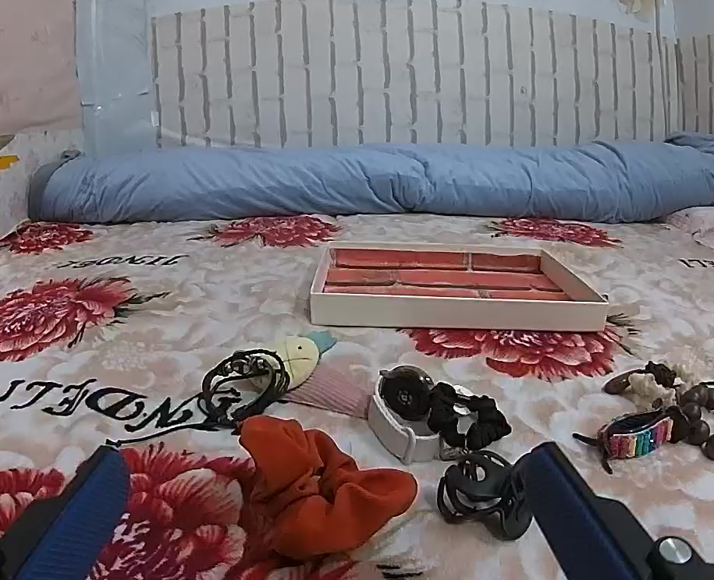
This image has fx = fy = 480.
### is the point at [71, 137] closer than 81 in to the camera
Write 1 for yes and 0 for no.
1

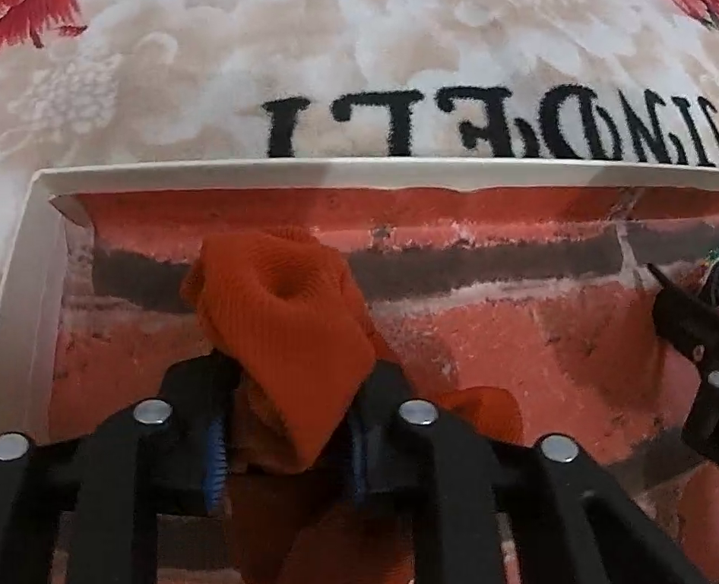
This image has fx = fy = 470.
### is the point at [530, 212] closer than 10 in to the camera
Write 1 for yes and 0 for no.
1

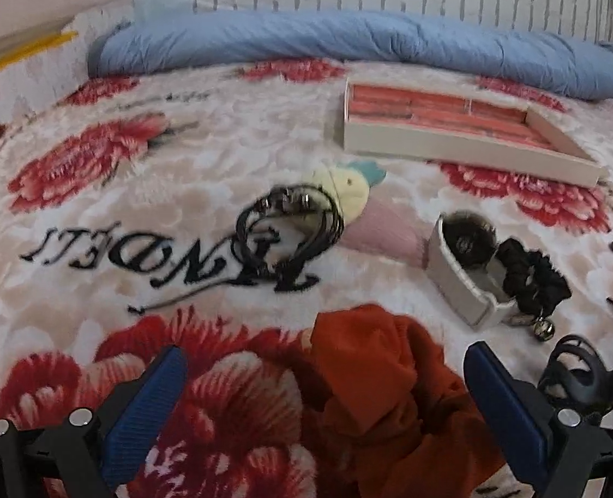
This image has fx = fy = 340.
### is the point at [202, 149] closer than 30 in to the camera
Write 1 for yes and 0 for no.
1

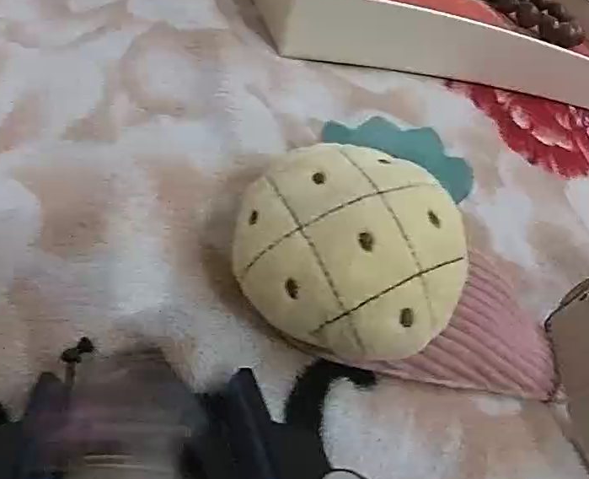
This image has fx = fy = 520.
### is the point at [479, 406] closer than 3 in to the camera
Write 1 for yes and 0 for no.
0

